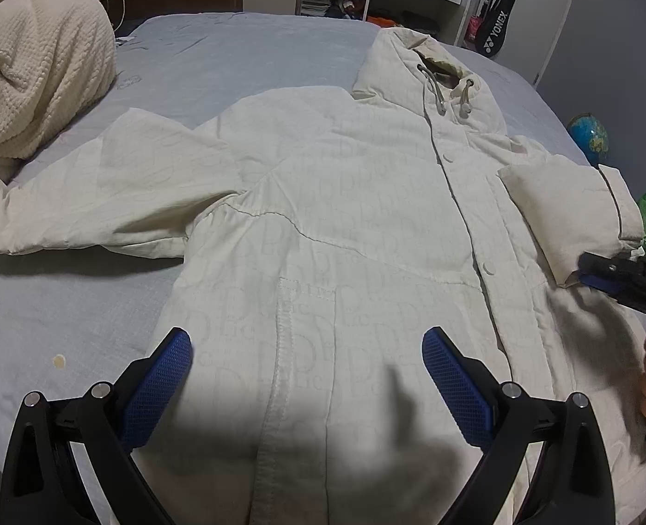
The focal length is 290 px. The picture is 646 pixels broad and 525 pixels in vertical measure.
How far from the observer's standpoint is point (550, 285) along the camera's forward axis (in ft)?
0.771

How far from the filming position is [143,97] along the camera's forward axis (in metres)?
0.380

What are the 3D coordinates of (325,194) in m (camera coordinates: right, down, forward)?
(0.002, -0.058, 0.240)

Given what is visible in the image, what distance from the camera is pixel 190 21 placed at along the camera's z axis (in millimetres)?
644

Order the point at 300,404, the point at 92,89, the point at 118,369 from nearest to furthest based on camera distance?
the point at 300,404, the point at 118,369, the point at 92,89

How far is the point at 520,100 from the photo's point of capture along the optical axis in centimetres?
59.4

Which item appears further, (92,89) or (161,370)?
(92,89)

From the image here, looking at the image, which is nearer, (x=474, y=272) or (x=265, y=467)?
(x=265, y=467)

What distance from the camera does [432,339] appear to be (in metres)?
0.108

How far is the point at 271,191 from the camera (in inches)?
8.65

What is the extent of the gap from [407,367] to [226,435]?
0.106 metres

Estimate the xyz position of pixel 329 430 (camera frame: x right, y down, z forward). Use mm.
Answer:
(4, 81, 120)

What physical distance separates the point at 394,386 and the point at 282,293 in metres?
0.085

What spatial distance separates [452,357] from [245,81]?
1.656ft

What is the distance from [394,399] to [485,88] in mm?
466

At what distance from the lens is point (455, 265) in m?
0.231

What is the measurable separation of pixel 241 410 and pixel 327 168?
0.215m

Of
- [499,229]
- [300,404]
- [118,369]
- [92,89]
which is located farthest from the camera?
[92,89]

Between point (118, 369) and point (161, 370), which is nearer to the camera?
point (161, 370)

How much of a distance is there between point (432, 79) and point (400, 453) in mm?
438

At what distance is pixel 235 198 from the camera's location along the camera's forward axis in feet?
0.669

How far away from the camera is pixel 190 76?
420 mm

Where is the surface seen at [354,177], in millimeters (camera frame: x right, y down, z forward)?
(30, -80, 260)
